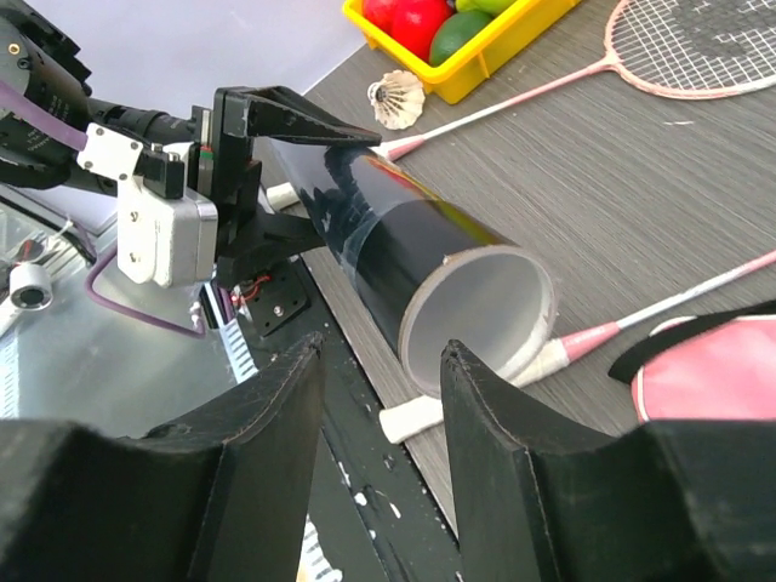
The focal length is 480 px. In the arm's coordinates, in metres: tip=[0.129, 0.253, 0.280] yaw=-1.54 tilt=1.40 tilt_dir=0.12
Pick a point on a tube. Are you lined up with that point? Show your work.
Tube: pixel (438, 279)
Spot straight below the gripper: (412, 372)
Gap right in the picture ≈ 0.018 m
Gap up in the picture ≈ 0.024 m
Picture right, in the arm's axes = (cos(yaw), sin(yaw)) = (cos(-1.54), sin(-1.54)) = (0.031, -1.000)
Picture up, in the arm's axes = (-sin(yaw), cos(yaw)) = (1.000, 0.031)
Move = gap right * picture right + gap up * picture up = 0.018 * (0.031, -1.000) + 0.024 * (1.000, 0.031) = (0.025, -0.017) m
Goal = tip + move = (0.129, 0.253) + (0.025, -0.017) = (0.154, 0.236) m
Length of the move = sqrt(0.025^2 + (-0.017)^2) = 0.030 m
Lined up (within 0.02 m)? 0.030 >= 0.02, so no
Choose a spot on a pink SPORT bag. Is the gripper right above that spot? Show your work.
Pink SPORT bag: pixel (705, 366)
Spot straight below the gripper: (412, 372)
Gap right in the picture ≈ 0.128 m
Gap up in the picture ≈ 0.055 m
Picture right, in the arm's axes = (cos(yaw), sin(yaw)) = (cos(-1.54), sin(-1.54)) = (0.031, -1.000)
Picture up, in the arm's axes = (-sin(yaw), cos(yaw)) = (1.000, 0.031)
Move = gap right * picture right + gap up * picture up = 0.128 * (0.031, -1.000) + 0.055 * (1.000, 0.031) = (0.059, -0.126) m
Goal = tip + move = (0.129, 0.253) + (0.059, -0.126) = (0.188, 0.127) m
Length of the move = sqrt(0.059^2 + (-0.126)^2) = 0.139 m
Lined up (within 0.02 m)? 0.139 >= 0.02, so no
